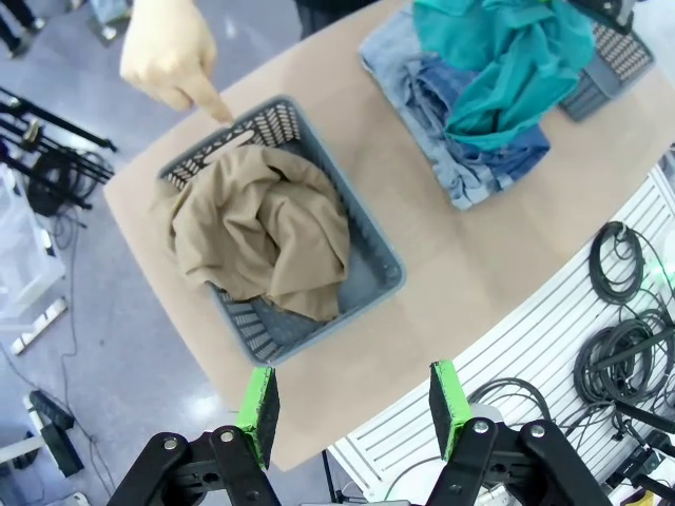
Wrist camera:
How far is the point at (234, 90) from where the picture was taken in mm? Format: JSON
Answer: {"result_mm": 627}
What's the straight distance from the point at (110, 241) over to the point at (362, 423) in mm? Format: JSON
Answer: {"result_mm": 1476}
How far are the point at (482, 61) and the point at (234, 90) from each other in mm? Format: JSON
Answer: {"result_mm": 452}
Which is nearer in depth, the point at (482, 61) or the point at (210, 212)? Format: JSON
Answer: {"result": "point at (482, 61)"}
